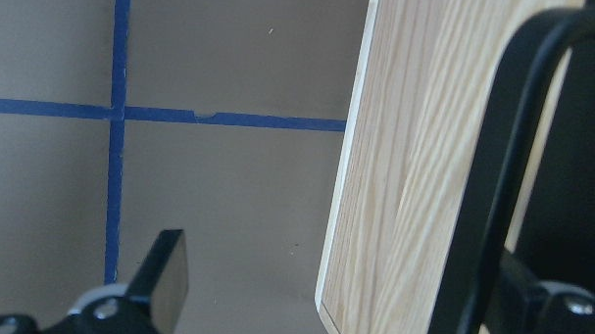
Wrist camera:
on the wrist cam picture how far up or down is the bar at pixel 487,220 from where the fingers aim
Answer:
25 mm up
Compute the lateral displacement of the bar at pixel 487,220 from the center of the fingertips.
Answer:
39 mm to the right
